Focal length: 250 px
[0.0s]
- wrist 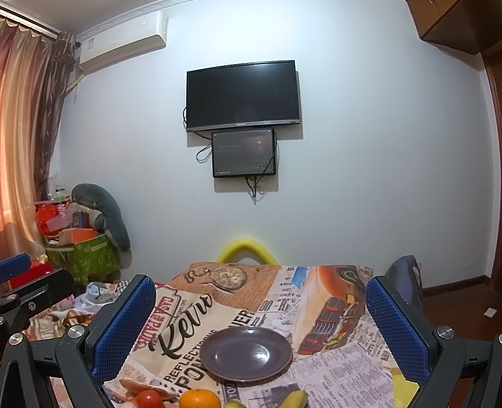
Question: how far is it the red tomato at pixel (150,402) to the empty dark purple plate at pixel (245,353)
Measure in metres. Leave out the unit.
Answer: 0.24

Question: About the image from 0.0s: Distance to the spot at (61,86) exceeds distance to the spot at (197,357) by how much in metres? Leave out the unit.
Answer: 1.15

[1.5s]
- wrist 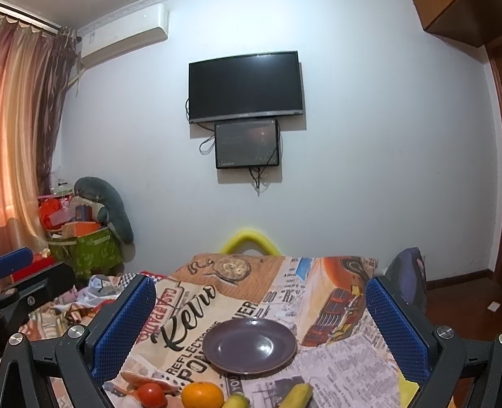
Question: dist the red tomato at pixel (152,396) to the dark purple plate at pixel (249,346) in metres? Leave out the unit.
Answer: 0.24

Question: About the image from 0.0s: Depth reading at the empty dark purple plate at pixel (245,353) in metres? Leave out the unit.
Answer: 0.47

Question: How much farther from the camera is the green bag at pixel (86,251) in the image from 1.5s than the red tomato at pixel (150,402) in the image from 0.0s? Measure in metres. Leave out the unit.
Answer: 1.09

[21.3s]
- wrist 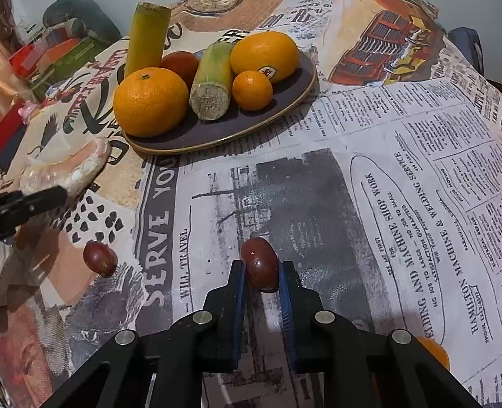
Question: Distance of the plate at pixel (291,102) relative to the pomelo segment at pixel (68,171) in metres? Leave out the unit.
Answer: 0.21

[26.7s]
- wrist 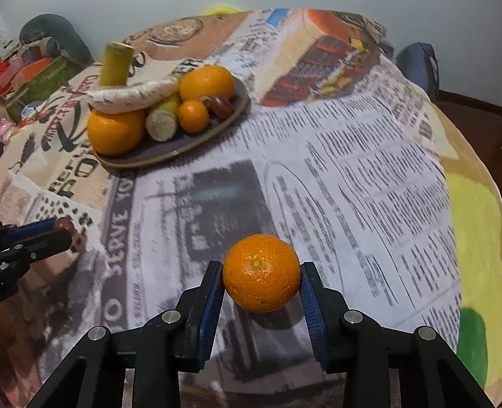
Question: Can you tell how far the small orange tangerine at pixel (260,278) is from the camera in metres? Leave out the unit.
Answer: 0.10

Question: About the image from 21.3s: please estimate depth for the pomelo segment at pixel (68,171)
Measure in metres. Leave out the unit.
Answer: 0.19

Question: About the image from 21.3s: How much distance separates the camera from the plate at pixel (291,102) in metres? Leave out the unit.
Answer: 0.18

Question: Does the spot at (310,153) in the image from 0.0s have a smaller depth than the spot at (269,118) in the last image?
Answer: No.

